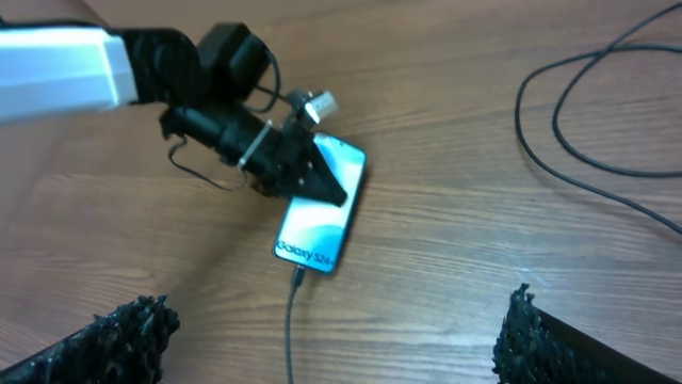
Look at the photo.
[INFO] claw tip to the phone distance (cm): 30.9
